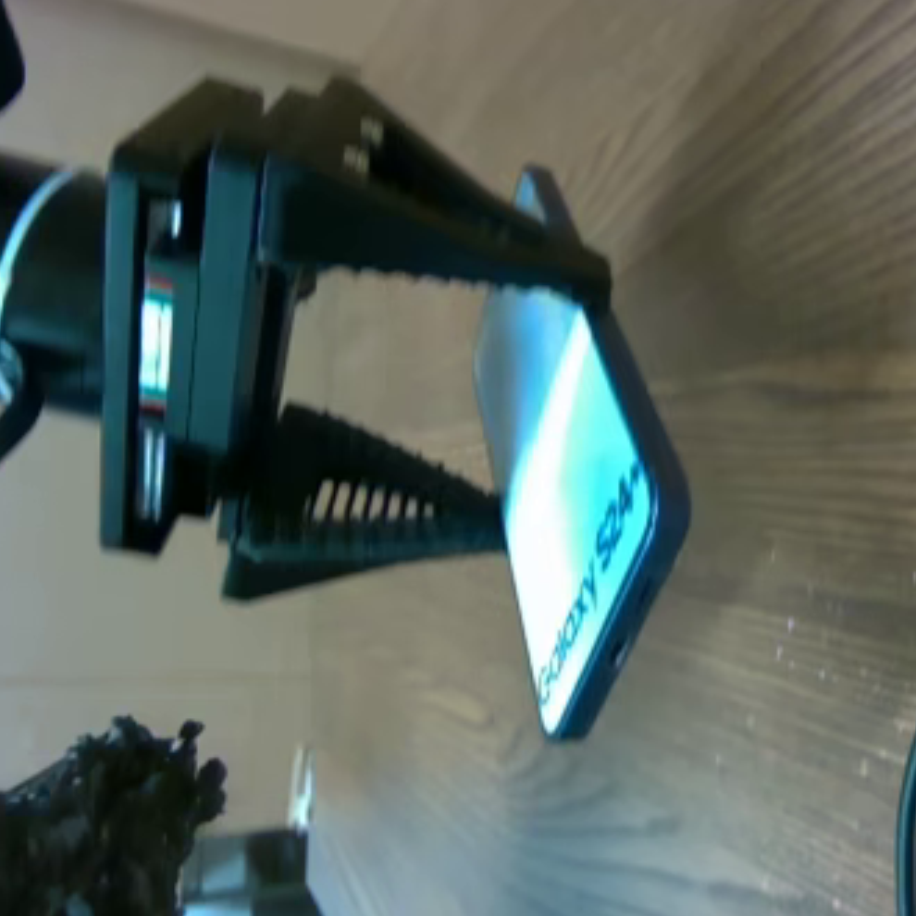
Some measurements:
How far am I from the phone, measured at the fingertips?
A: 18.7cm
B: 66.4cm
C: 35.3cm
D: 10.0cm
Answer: D
